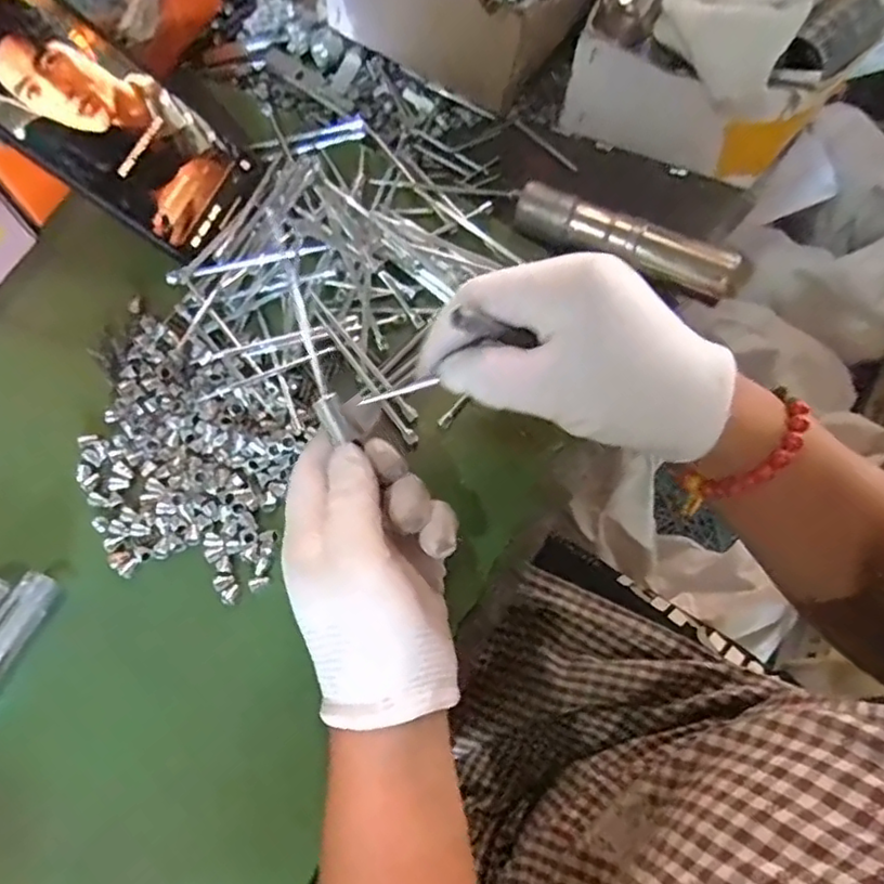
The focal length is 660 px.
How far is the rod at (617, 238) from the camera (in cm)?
36.3
